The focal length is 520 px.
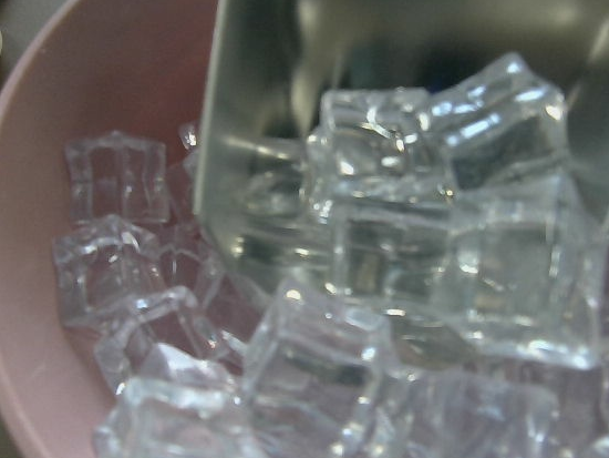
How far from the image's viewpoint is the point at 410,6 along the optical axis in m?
0.14

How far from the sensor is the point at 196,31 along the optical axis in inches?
6.95

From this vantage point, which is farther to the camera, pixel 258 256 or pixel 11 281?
pixel 258 256

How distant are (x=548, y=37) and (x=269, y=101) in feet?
0.27

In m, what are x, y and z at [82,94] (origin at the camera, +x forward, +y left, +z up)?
(0.150, 0.064, 0.039)

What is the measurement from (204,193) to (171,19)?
0.206 ft

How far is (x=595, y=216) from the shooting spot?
142 millimetres

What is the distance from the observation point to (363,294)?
13.6 centimetres

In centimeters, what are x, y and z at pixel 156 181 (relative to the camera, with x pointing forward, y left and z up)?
(17.0, 4.8, 1.6)

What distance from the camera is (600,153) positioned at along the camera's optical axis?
0.15 m

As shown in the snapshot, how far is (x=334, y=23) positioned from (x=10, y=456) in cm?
18.3

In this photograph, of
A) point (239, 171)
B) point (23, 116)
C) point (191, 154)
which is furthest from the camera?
point (191, 154)

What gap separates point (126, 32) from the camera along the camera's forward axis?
15.8cm

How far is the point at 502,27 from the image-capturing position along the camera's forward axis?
14.4 centimetres

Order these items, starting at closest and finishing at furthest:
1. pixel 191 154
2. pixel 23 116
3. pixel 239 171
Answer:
pixel 23 116, pixel 239 171, pixel 191 154

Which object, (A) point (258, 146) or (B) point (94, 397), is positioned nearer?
(B) point (94, 397)

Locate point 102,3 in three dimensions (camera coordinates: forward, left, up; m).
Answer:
(0.149, 0.058, 0.064)

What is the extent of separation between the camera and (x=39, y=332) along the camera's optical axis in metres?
0.12

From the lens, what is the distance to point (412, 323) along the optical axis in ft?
0.43

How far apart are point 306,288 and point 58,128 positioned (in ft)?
0.27

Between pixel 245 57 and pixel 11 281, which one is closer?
pixel 11 281

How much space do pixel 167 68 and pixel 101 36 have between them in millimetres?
27
